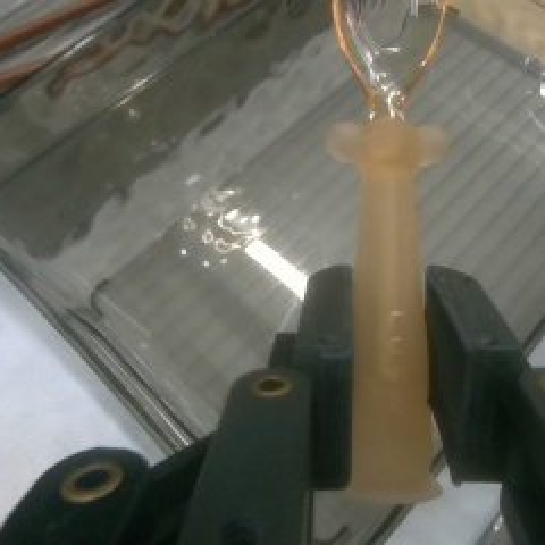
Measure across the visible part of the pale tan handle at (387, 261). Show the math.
Actual size ≈ 6.7 cm
Edge pixels: (387, 121), (387, 500)
Size in the image = 500 − 121 = 379 px
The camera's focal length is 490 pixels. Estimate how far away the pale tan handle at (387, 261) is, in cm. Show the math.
Distance from the camera = focal length × actual size / size in the image = 490 × 6.7 / 379 = 8.7 cm
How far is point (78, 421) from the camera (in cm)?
19.8
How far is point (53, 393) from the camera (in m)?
0.203
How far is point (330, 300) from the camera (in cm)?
8.7
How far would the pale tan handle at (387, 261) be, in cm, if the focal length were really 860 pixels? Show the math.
Distance from the camera = focal length × actual size / size in the image = 860 × 6.7 / 379 = 15.2 cm
